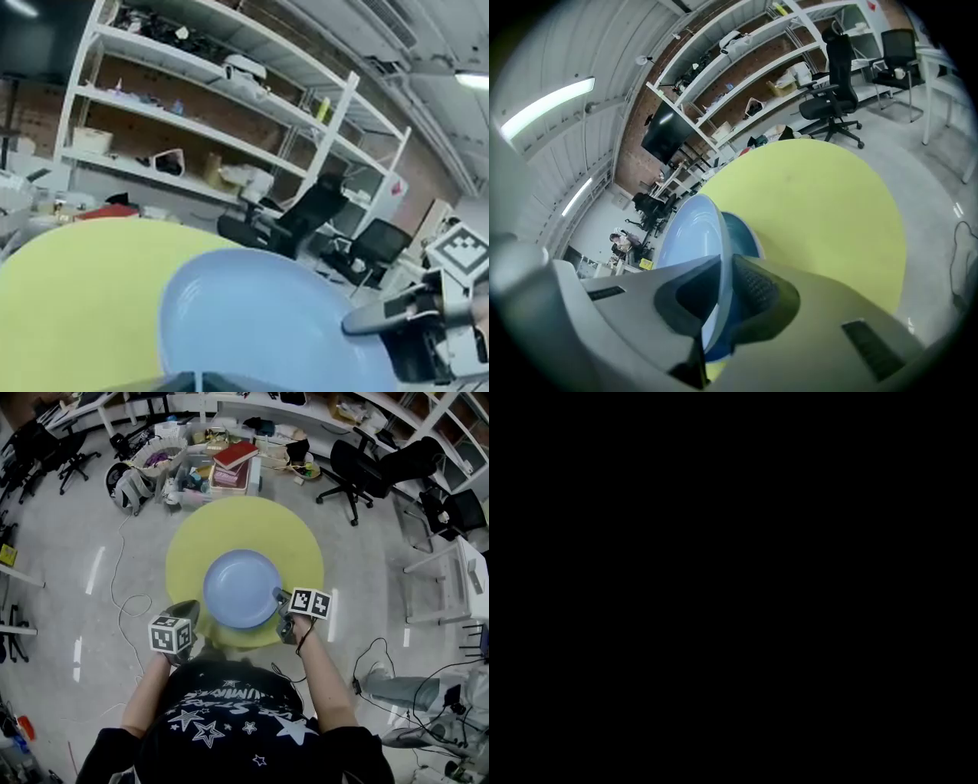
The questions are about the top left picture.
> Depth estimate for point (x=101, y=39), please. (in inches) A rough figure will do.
60
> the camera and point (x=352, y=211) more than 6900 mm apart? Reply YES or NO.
NO
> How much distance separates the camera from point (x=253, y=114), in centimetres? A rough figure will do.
251
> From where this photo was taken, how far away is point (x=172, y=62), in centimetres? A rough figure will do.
172
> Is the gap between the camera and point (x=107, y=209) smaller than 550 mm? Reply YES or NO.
NO
